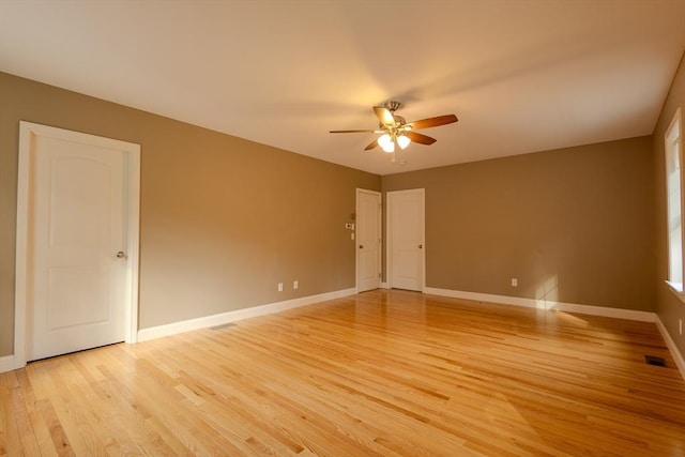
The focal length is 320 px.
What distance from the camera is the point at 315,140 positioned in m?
4.53

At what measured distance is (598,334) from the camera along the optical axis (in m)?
3.72

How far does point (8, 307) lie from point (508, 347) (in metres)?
4.57

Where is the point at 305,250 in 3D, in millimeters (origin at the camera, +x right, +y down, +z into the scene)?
(-610, 371, 5344)

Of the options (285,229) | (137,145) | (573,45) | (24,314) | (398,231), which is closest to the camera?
(573,45)

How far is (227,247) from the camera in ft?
14.0

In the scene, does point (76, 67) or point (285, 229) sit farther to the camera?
point (285, 229)

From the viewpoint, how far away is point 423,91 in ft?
9.75

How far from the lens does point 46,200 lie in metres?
2.93

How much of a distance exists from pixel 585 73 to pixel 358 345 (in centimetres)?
318

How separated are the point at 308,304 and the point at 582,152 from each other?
475cm

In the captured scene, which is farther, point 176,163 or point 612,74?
point 176,163

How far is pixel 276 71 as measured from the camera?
8.71 feet

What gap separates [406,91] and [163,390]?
317cm

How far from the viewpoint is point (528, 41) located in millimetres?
2225

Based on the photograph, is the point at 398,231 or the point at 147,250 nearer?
the point at 147,250

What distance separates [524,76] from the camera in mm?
2711

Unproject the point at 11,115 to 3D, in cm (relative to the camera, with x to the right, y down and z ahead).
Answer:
(-279, -96, 273)

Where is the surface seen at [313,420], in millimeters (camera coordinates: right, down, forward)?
(-183, 1194, 2016)

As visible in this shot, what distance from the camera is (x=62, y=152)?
3018mm

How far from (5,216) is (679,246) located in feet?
19.5

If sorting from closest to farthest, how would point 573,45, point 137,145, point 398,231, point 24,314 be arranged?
1. point 573,45
2. point 24,314
3. point 137,145
4. point 398,231

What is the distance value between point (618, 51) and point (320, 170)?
4.05 m
